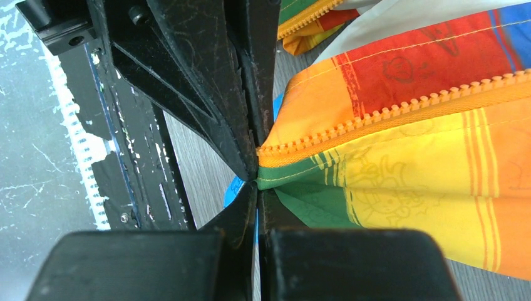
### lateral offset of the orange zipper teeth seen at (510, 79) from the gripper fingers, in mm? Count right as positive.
+90

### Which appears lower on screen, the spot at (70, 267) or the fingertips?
the spot at (70, 267)

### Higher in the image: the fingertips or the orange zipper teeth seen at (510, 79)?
the orange zipper teeth seen at (510, 79)

